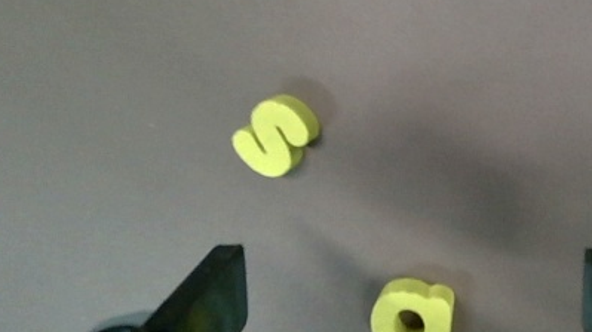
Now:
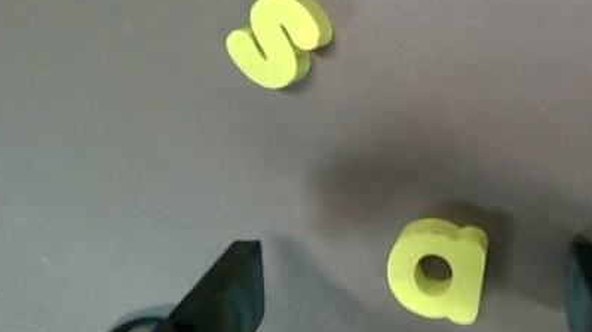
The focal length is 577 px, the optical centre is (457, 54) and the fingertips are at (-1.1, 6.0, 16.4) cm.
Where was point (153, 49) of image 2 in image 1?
[172, 144]
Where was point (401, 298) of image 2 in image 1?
out of view
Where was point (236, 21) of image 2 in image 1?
[240, 122]
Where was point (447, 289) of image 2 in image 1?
out of view
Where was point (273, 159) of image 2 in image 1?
[273, 230]
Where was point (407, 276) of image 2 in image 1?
[387, 327]
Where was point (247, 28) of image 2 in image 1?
[248, 129]
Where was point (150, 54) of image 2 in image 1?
[169, 148]
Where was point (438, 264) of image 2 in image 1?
[412, 317]
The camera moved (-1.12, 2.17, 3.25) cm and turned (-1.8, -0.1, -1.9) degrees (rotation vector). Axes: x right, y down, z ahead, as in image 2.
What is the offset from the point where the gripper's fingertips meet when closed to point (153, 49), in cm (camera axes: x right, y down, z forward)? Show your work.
In image 1: (172, 144)
Lens distortion: small
Corrected for the turn = (172, 144) rotated by (1.8, 0.1, 1.9) degrees = (172, 116)
Parallax in y = 116 - 49 = 67 px
Pixels from centre = 116 - 54 = 62 px
Depth = (focal length · move down - pixels from centre · move ahead) / parallax = (577 · 2.17 - 62 · 3.25) / 67 = (1252.09 - 201.5) / 67 = 1050.59 / 67 = 15.7 cm
Right of the camera = (x - centre x) · depth / focal length = (153 - 457) · 15.7 / 577 = -8.3 cm
Down from the camera = (y - centre y) · depth / focal length = (49 - 54) · 15.7 / 577 = -0.1 cm
From the fingertips = (right, down, depth) - fingertips = (-8.3, -0.1, 15.7) - (-1.1, 6.0, 16.4) = (-7.2, -6.1, -0.7) cm
Would the fingertips close on that exact spot? no
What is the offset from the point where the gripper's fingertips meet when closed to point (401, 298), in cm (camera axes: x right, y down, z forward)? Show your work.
In image 1: out of view, so can't triangulate
Estimated depth ≈ 14.9 cm
Right of the camera = (x - centre x) · depth / focal length = (401 - 457) · 14.9 / 577 = -1.4 cm
Down from the camera = (y - centre y) · depth / focal length = (298 - 54) · 14.9 / 577 = 6.3 cm
From the fingertips = (right, down, depth) - fingertips = (-1.4, 6.3, 14.9) - (-1.1, 6.0, 16.4) = (-0.3, 0.3, -1.5) cm
Would the fingertips close on that exact spot? yes
